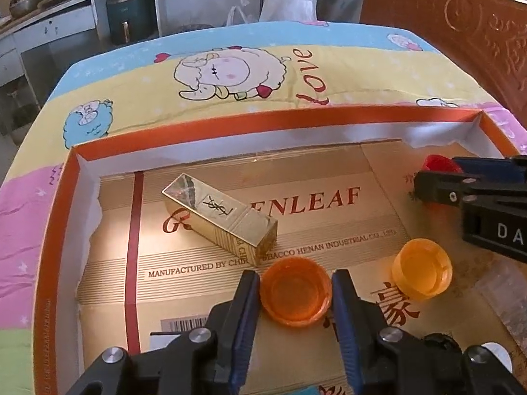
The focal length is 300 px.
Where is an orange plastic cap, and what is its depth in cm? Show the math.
Location: (296, 288)
Edges: (295, 257), (295, 327)
Size in pixels = 327 - 257 = 70 px
True size: about 2.9 cm
Depth = focal length * true size / size in pixels = 300 * 2.9 / 70 = 12.4 cm
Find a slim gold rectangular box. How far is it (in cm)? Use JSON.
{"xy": [229, 223], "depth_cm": 12.9}
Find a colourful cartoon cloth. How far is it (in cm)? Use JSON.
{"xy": [203, 74], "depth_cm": 24.9}
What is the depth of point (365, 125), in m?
0.186
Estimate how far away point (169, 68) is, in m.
0.258
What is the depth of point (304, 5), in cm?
108.8
